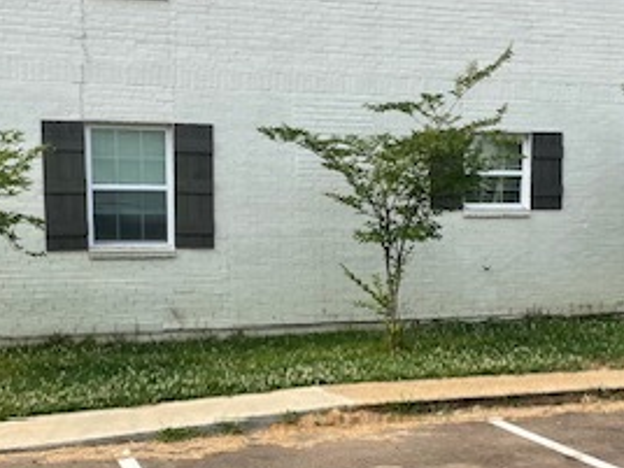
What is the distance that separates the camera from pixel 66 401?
9.63 meters

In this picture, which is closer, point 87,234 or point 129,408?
point 129,408

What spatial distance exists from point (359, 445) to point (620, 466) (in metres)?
2.03

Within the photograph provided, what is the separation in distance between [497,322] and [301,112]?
150 inches

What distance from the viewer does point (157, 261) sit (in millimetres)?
13329

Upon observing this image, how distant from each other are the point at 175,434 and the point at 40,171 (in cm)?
537

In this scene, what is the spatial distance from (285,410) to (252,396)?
760 millimetres

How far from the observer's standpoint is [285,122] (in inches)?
540

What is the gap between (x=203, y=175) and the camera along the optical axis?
528 inches

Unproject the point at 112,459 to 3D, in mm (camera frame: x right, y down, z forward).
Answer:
(-1471, 1678, 7889)

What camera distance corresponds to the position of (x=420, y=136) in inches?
458

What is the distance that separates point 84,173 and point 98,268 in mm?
1152

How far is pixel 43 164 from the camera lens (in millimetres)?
12884

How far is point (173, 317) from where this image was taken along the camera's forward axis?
13.4 m

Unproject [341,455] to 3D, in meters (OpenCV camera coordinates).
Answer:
(0.22, 1.67, 7.93)

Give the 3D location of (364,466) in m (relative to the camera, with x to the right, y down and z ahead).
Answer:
(0.38, 1.68, 7.55)

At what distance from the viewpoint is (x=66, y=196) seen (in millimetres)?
12937

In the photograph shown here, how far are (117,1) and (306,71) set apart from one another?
96.0 inches

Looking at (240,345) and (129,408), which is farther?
(240,345)

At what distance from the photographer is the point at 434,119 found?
13264 millimetres
